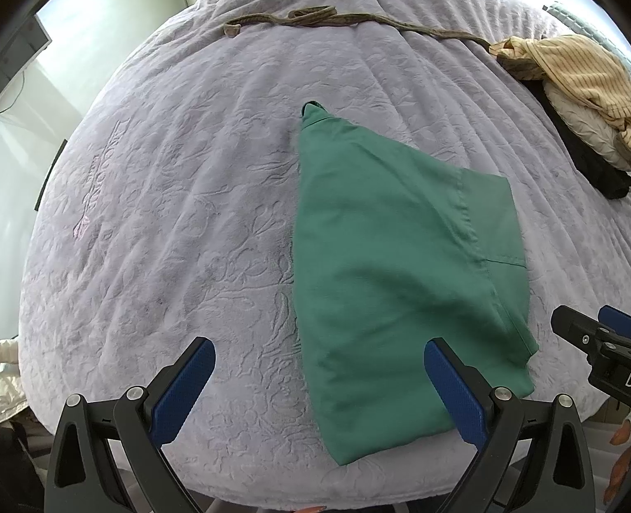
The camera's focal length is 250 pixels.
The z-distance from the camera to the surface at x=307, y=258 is 0.213 m.
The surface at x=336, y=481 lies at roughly 0.168 m from the camera.
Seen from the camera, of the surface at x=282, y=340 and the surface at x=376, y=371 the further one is the surface at x=282, y=340.
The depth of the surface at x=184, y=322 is 0.224 m.
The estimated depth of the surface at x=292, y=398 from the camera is 0.201 m.
